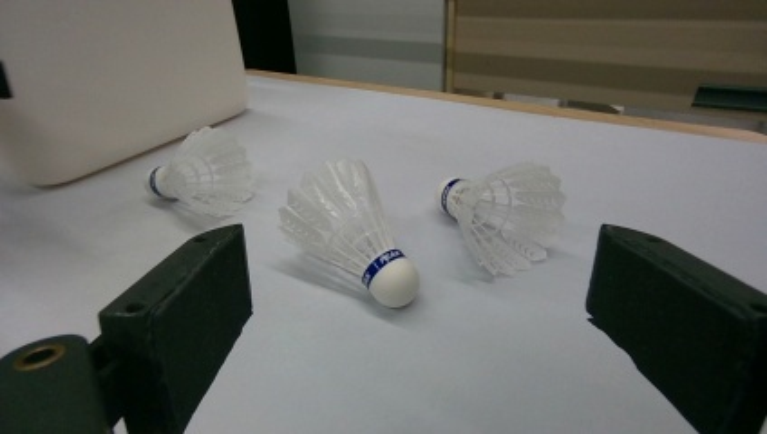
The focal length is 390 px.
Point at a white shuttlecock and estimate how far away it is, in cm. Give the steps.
Location: (331, 214)
Endpoints: (312, 174), (369, 291)
Size in the image = √((369 − 312)² + (291 − 174)²) = 130 px
Physical size ≈ 6.9 cm
Distance = focal length × physical size / size in the image = 390 × 6.9 / 130 = 20.7 cm
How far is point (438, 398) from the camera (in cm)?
15.7
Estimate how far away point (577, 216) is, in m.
0.259
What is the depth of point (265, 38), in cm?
148.3
